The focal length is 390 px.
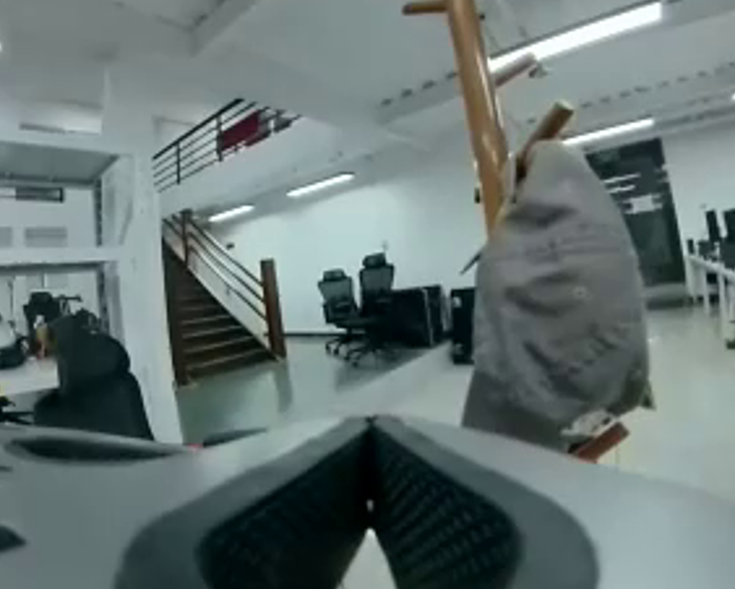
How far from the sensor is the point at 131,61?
181.3 cm

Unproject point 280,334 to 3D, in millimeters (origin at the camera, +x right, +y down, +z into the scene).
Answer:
(-1122, 537, 5096)

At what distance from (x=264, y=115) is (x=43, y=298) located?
12.656 feet

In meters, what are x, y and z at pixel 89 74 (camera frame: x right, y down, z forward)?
(-1.787, -1.316, 1.936)

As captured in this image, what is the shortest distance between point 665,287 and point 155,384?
574.7cm

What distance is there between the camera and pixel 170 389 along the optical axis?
1.846 meters

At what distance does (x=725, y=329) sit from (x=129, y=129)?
16.489 feet

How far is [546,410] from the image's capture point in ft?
0.746

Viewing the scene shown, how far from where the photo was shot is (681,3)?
1.891 meters

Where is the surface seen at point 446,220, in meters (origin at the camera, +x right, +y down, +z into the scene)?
(0.934, -0.853, 4.487)

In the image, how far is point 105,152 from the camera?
1334mm

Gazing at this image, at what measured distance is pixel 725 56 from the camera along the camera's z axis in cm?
260.4

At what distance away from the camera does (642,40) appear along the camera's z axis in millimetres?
2445

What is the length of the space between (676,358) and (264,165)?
15.693 ft

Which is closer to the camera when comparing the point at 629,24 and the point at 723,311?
the point at 629,24

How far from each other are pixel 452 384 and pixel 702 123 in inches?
173.66

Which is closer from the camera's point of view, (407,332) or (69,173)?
(69,173)

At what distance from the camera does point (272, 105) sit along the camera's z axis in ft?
8.633

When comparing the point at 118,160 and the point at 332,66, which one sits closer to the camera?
the point at 118,160

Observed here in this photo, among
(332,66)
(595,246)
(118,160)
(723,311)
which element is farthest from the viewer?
(723,311)

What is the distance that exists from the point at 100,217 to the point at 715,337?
5.074m

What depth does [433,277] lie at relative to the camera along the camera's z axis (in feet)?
15.442

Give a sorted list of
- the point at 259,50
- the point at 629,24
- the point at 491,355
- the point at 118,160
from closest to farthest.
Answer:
the point at 491,355 < the point at 118,160 < the point at 629,24 < the point at 259,50
